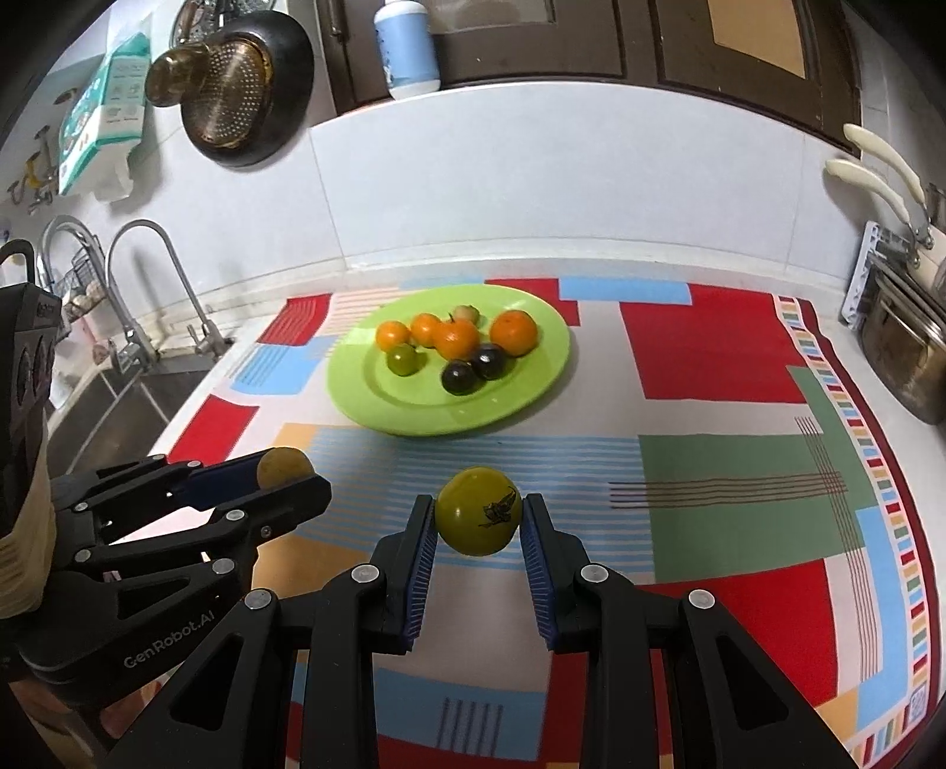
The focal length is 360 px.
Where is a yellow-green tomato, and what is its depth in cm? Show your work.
Position in the image: (478, 510)
Endpoints: (447, 544), (511, 480)
Size in pixels = sqrt((511 - 447)^2 + (544 - 480)^2) = 91 px
True size: about 2.9 cm
Depth = focal length * true size / size in pixels = 360 * 2.9 / 91 = 11.5 cm
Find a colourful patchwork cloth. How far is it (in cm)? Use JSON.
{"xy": [709, 367], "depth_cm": 28.3}
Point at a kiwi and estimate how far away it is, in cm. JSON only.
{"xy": [284, 465], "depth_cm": 13.7}
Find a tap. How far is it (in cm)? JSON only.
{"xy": [181, 272], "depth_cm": 35.7}
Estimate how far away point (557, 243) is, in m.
0.38
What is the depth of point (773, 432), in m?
0.22
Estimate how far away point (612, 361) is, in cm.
30.4
